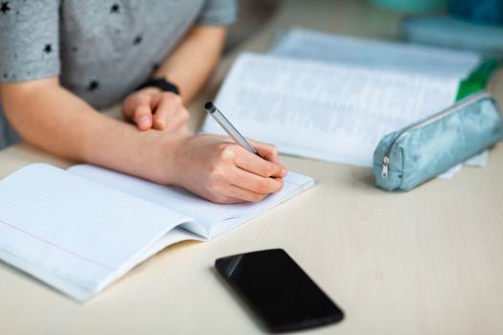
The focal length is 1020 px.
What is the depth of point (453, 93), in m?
1.48
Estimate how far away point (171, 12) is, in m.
1.61
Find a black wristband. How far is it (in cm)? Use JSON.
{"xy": [160, 85], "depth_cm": 152.9}
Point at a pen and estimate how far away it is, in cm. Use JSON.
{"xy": [228, 127], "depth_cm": 124.1}
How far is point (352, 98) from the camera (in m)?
1.50
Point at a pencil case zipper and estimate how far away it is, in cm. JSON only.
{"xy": [426, 122], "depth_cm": 131.9}
